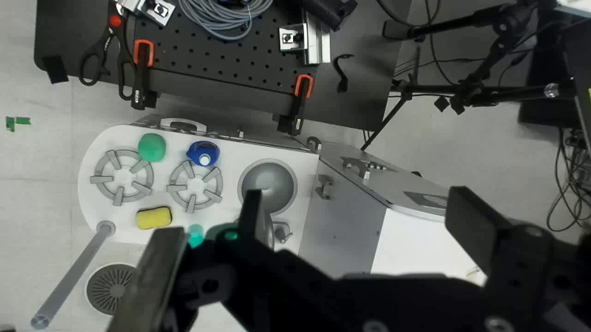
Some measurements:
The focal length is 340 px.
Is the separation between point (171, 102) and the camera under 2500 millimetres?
Yes
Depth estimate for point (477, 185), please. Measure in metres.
From the lens, point (477, 185) is about 1.832 metres away.
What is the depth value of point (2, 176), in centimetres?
From where the picture was taken, point (2, 176) is about 121.5 centimetres away.
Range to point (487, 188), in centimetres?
The camera sees point (487, 188) at a depth of 185.3 centimetres.
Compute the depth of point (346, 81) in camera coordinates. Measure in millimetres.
Point (346, 81) is at a depth of 823 millimetres.
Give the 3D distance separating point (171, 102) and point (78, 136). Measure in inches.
The segment joining point (171, 102) and point (78, 136) has a length of 13.8 inches.
